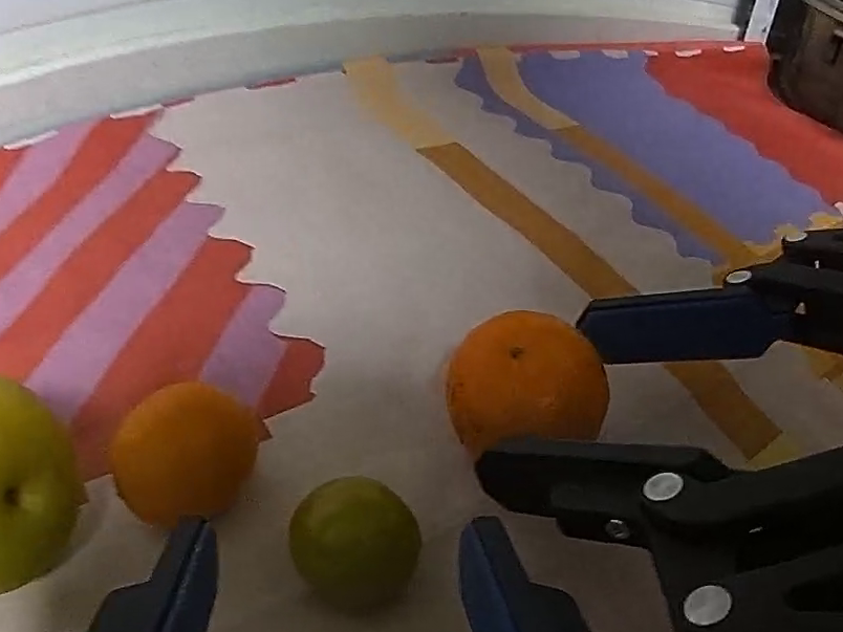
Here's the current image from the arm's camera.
Operator: Which side edge, right or left, would the small orange at 185,453 leave the frame through if it took the longest horizontal path out?
Robot: Right
Operator: Turn the picture a full 360 degrees. Is the small orange at 185,453 now to the left or right of the small green fruit at 353,538?
Robot: Left
